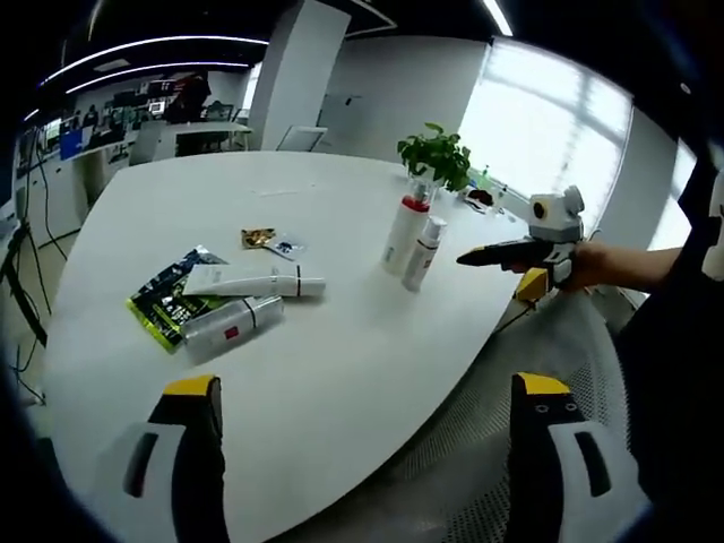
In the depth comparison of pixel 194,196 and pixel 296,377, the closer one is pixel 296,377.
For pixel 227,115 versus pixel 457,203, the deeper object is pixel 227,115.
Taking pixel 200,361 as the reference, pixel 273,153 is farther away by 32 inches.
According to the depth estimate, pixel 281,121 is 93 inches from the camera.
